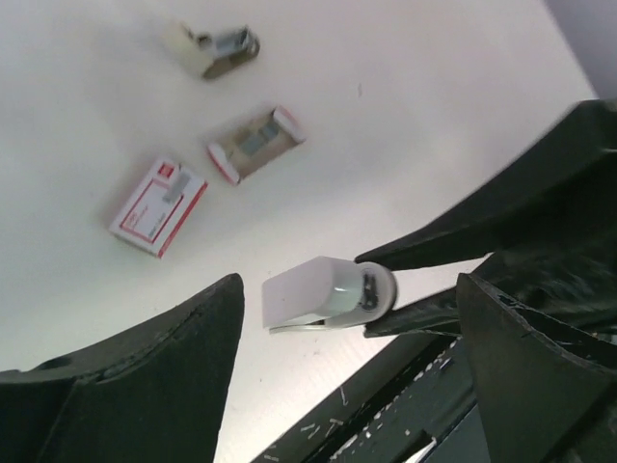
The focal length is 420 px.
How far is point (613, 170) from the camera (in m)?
0.14
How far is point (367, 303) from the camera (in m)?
0.18
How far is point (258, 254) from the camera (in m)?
0.34
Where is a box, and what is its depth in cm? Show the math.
Position in the image: (149, 219)
Opposite edges: (133, 244), (184, 166)
Apparent span = sqrt((184 - 133)^2 + (244 - 166)^2) = 93 px
Physical span ≈ 6.7 cm
Depth = focal length * physical span / apparent span = 420 * 6.7 / 93 = 30.3 cm
